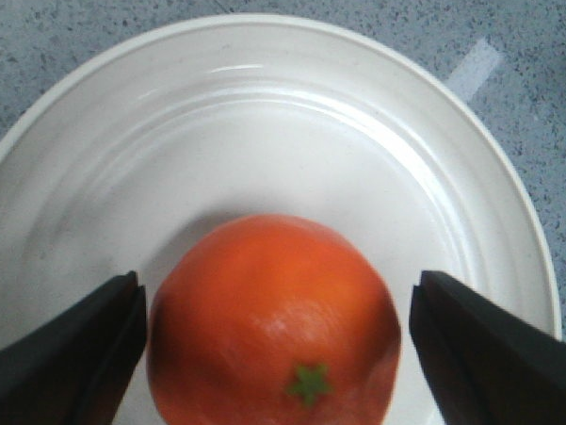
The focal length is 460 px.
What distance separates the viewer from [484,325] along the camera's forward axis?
3.25 inches

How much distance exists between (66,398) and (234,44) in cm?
11.7

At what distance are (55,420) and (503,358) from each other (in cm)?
7.3

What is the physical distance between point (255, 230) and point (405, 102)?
0.293ft

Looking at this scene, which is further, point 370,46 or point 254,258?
point 370,46

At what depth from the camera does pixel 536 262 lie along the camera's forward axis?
176mm

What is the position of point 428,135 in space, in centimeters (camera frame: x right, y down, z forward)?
(5.7, -3.0, 18.1)

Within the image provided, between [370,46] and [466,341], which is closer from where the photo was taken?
[466,341]

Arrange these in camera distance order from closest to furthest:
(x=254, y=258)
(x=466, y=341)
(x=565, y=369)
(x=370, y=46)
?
(x=565, y=369) < (x=466, y=341) < (x=254, y=258) < (x=370, y=46)

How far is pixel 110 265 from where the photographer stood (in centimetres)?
15.2

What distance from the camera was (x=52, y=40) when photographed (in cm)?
16.2

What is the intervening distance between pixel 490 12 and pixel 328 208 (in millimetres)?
133

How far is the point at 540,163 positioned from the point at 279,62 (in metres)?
0.134

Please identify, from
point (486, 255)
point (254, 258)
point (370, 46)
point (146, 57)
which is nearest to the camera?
point (254, 258)

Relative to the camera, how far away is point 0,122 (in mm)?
152

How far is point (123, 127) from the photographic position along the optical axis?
152mm

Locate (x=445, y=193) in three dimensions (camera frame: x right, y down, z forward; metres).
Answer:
(0.066, -0.008, 0.187)

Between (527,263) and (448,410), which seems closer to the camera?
(448,410)

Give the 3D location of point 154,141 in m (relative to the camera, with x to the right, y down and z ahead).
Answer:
(-0.045, -0.025, 0.162)

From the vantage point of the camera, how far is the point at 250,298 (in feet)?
0.356

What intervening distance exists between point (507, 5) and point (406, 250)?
5.46 inches

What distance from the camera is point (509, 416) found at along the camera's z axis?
7.6 centimetres

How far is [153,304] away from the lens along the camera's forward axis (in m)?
0.125
